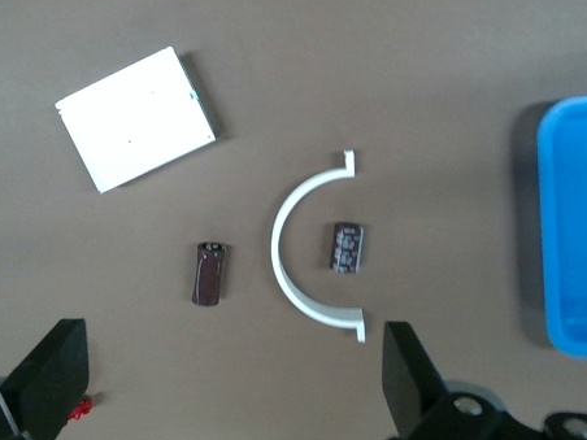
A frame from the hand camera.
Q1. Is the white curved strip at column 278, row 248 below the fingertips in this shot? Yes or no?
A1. No

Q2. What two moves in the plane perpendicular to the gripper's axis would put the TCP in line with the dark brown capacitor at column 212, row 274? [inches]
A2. Left: 1.8 in, then down: 3.5 in

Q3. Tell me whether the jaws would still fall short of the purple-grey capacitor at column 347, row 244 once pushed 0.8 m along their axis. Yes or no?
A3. No

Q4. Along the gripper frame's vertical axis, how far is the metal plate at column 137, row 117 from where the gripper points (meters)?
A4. Up: 0.073 m

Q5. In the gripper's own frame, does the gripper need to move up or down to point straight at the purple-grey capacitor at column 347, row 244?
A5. Down

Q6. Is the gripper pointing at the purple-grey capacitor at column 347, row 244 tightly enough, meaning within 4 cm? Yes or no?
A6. No

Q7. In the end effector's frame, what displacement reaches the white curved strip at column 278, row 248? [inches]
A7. Right: 0.9 in, then down: 2.3 in, then forward: 13.6 in

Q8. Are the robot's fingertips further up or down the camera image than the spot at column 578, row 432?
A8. Up

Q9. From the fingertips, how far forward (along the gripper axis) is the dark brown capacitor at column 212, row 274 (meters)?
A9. 0.348 m

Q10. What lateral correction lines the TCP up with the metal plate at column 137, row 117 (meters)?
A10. Left: 0.116 m

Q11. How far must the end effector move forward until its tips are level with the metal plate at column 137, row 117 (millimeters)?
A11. 331 mm

